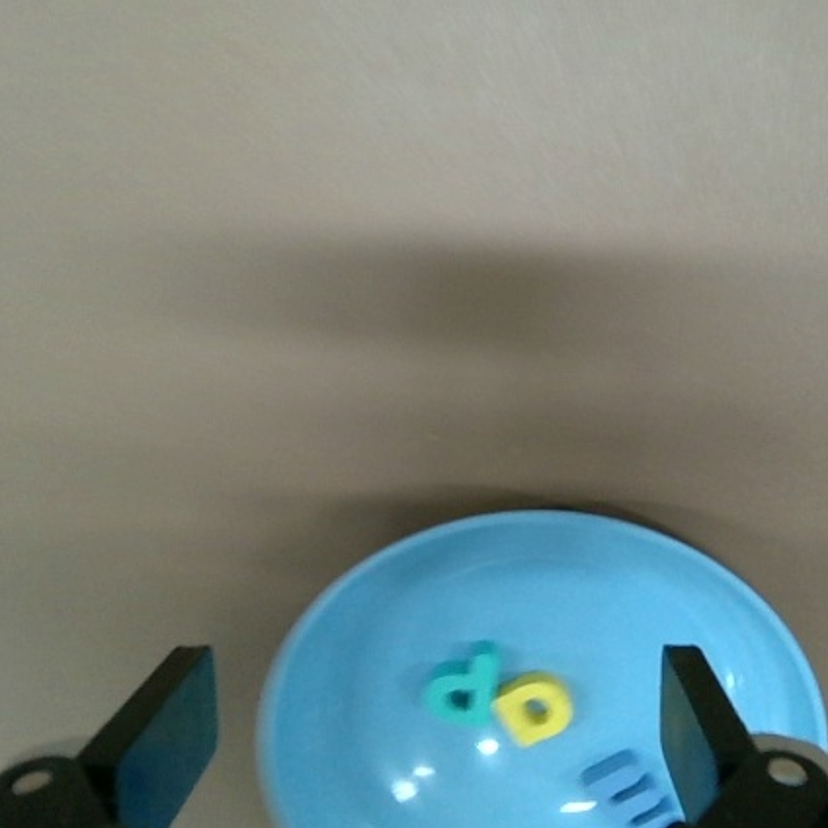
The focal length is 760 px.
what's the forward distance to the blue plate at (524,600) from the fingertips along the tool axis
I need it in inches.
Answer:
4.1
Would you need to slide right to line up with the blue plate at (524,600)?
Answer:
yes
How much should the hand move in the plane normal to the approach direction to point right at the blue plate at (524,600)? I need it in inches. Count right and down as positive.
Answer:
(0.9, 1.1)
